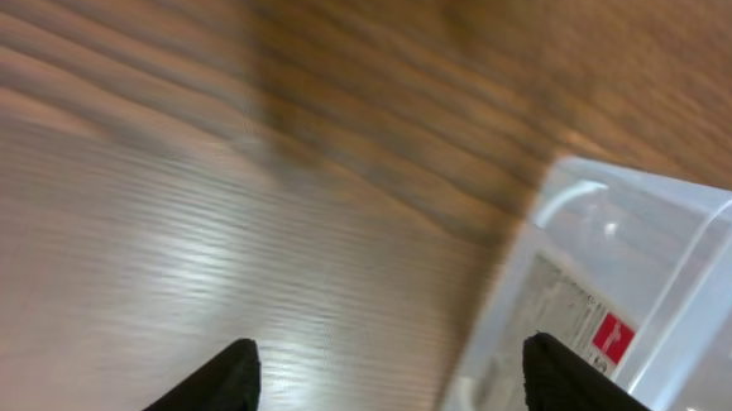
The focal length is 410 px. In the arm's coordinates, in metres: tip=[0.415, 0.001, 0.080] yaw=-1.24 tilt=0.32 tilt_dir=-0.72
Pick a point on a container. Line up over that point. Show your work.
Container: pixel (655, 266)
Going straight down, the gripper lands at: (348, 231)
Error right in the picture: about 0.172 m
Error up in the picture: about -0.037 m
Picture right, in the arm's axes = (cos(yaw), sin(yaw)) = (cos(-1.24), sin(-1.24)) = (0.325, -0.946)
Picture up, in the arm's axes = (-sin(yaw), cos(yaw)) = (0.946, 0.325)
Move = error right * picture right + error up * picture up = 0.172 * (0.325, -0.946) + (-0.037) * (0.946, 0.325) = (0.021, -0.175) m
Target = tip + move = (0.415, 0.001) + (0.021, -0.175) = (0.436, -0.174) m
Length of the move = sqrt(0.021^2 + (-0.175)^2) = 0.176 m
Lined up before moving (within 0.02 m)? 0.176 >= 0.02, so no
